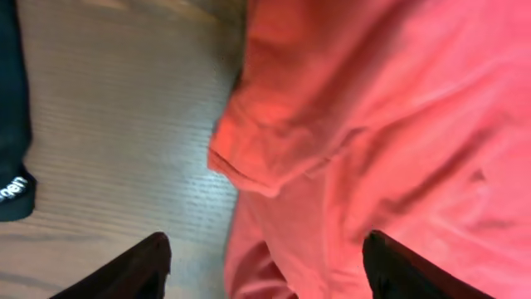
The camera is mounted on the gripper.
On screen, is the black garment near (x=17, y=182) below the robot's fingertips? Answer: no
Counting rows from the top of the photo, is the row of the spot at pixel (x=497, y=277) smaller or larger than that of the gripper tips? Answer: larger
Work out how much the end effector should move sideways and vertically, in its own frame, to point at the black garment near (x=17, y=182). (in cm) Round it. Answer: 19 centimeters left, 4 centimeters down
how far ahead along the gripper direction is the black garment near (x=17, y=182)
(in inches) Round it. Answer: ~4 inches
